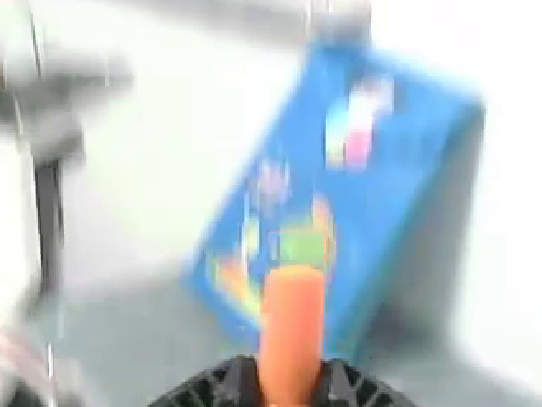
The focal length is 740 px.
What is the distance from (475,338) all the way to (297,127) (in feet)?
0.801

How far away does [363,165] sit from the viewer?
606mm

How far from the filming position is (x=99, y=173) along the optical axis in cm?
123.0

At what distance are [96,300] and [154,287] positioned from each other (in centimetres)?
5.5

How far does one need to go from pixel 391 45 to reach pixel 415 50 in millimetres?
28

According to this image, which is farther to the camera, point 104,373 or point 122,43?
point 122,43

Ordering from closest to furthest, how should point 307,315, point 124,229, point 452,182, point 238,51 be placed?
point 307,315 → point 452,182 → point 238,51 → point 124,229

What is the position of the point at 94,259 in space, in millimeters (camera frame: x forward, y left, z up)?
(1317, 303, -98)

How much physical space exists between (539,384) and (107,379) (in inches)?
13.52

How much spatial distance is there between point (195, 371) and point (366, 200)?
0.195 m

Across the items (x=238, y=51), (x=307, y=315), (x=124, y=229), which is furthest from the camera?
(x=124, y=229)

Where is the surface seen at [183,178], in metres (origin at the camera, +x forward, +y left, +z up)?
(1.003, 0.115, 0.032)

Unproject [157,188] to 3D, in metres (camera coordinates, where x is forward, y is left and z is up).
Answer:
(1.070, 0.159, 0.020)

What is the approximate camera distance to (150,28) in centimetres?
98.8

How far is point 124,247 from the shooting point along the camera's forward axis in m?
1.205

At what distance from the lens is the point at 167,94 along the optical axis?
38.99 inches

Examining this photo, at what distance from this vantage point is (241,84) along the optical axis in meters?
0.846

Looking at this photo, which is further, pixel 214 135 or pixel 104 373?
pixel 214 135

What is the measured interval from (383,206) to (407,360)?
0.444 feet

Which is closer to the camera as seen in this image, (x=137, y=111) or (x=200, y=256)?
(x=200, y=256)

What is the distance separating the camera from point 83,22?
1152mm

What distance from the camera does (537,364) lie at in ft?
1.880

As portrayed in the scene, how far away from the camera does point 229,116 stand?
34.61 inches
